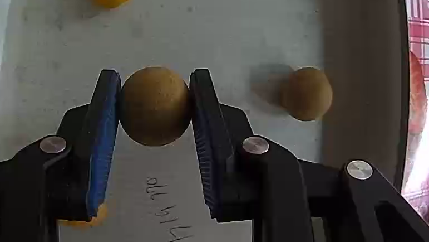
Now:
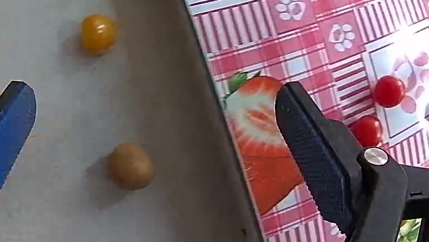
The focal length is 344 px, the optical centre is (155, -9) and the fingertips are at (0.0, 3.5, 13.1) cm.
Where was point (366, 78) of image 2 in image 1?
out of view
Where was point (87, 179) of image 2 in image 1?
[250, 99]
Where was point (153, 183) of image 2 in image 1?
[320, 118]
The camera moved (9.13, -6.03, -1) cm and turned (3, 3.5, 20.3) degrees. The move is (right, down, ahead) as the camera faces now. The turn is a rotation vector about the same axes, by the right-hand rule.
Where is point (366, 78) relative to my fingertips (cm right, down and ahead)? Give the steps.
Match in image 1: out of view, so can't triangulate
Estimated depth: about 18.8 cm
Right of the camera: about 13.7 cm
Down from the camera: about 5.7 cm
From the fingertips = (right, down, depth) - fingertips = (13.7, 5.7, 18.8) - (0.0, 3.5, 13.1) = (13.7, 2.2, 5.7) cm
Between the fingers? no
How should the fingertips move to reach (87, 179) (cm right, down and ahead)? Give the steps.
Match in image 1: (250, 99)
Lens distortion: too large to triangulate
Estimated depth: about 17.1 cm
Right of the camera: about -3.8 cm
Down from the camera: about 10.6 cm
From the fingertips = (right, down, depth) - fingertips = (-3.8, 10.6, 17.1) - (0.0, 3.5, 13.1) = (-3.8, 7.1, 4.0) cm
Between the fingers? no
